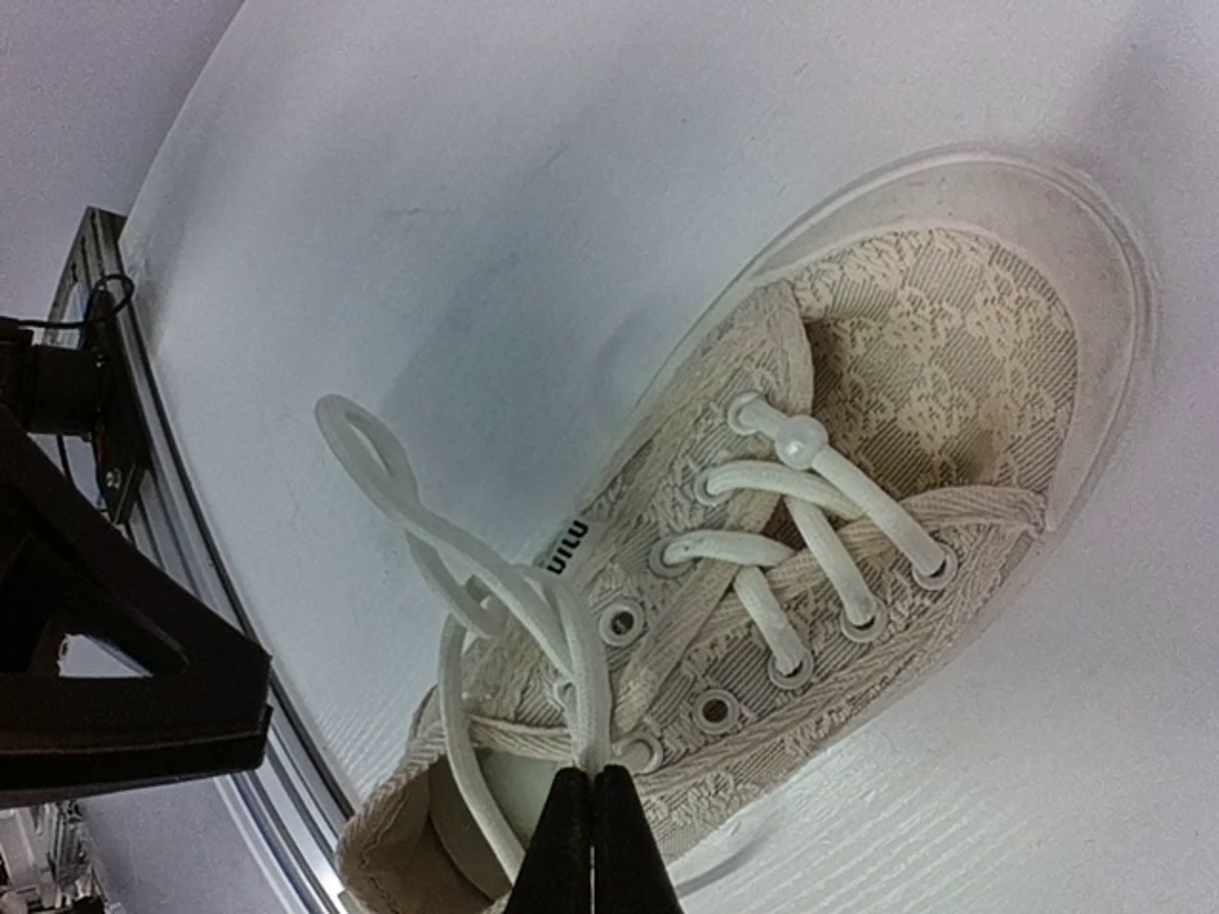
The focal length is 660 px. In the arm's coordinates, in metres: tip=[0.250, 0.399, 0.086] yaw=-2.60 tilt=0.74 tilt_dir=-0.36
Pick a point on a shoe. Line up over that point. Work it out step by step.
Shoe: pixel (848, 467)
Going straight down, the gripper lands at: (670, 742)
Error right in the picture ~ 0.032 m
Error up in the picture ~ 0.051 m
Picture right, in the arm's axes = (cos(yaw), sin(yaw)) = (cos(-2.60), sin(-2.60)) = (-0.857, -0.516)
Picture up, in the arm's axes = (-sin(yaw), cos(yaw)) = (0.516, -0.857)
Move = error right * picture right + error up * picture up = 0.032 * (-0.857, -0.516) + 0.051 * (0.516, -0.857) = (-0.001, -0.060) m
New position = tip + move = (0.250, 0.399) + (-0.001, -0.060) = (0.249, 0.339) m
Distance to move = sqrt((-0.001)**2 + (-0.060)**2) = 0.060 m
Already lined up (within 0.02 m)? 0.060 >= 0.02, so no
